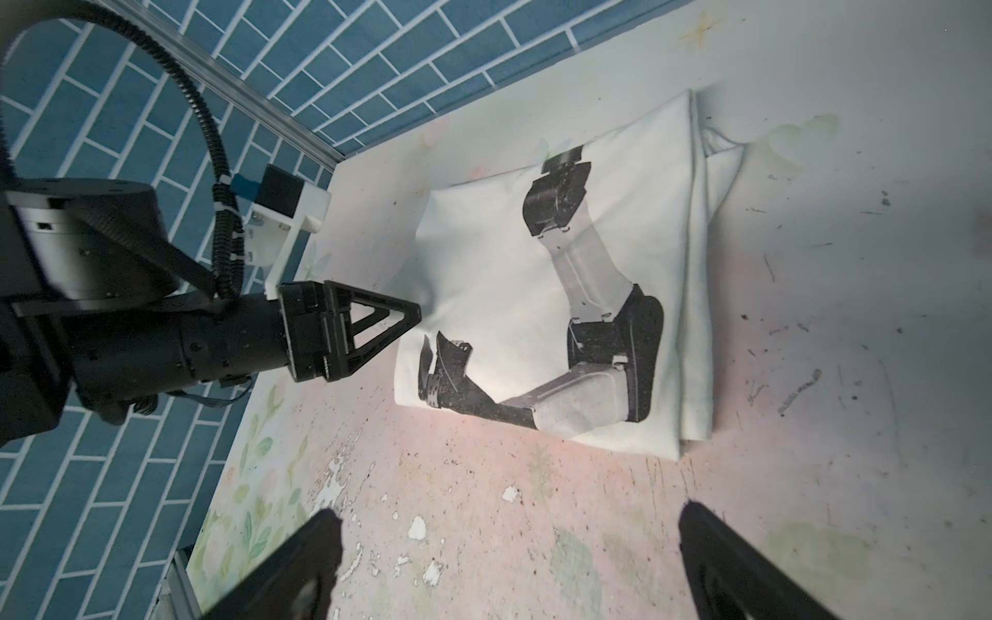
Going 100mm along the direction the fingers point: short of the t-shirt at (484, 257) still?
yes

Which way should the end effector shift to line up with the t-shirt at (484, 257), left or right?
left

